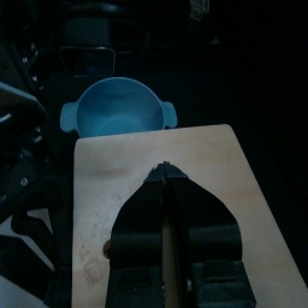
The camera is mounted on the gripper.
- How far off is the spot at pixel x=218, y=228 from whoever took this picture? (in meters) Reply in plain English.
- The spot at pixel x=218, y=228 is at a depth of 0.073 meters.
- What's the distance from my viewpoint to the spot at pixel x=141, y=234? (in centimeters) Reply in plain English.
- The camera is separated from the spot at pixel x=141, y=234 by 7.3 centimeters.
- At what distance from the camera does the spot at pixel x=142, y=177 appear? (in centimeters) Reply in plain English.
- The estimated depth of the spot at pixel x=142, y=177 from the camera is 15.6 centimeters.
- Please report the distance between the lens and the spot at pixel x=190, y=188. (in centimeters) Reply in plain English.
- The distance between the lens and the spot at pixel x=190, y=188 is 10.2 centimeters.
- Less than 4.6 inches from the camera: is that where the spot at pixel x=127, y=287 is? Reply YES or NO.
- YES
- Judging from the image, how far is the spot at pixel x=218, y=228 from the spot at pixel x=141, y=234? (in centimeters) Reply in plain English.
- A straight line from the spot at pixel x=218, y=228 to the spot at pixel x=141, y=234 would be 3.0 centimeters long.
